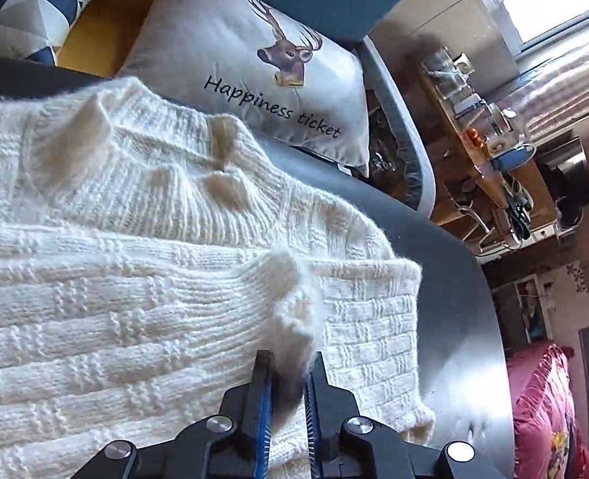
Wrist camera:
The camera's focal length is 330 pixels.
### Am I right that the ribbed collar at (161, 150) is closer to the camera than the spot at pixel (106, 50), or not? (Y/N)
Y.

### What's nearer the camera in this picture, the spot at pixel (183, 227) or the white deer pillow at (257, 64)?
The spot at pixel (183, 227).

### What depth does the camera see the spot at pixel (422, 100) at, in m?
Roughly 1.239m.

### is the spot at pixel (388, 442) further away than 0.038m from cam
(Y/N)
Y.

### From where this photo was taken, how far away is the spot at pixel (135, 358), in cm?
Roughly 11.6cm.

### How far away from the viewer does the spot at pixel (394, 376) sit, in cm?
Roughly 22.7cm.

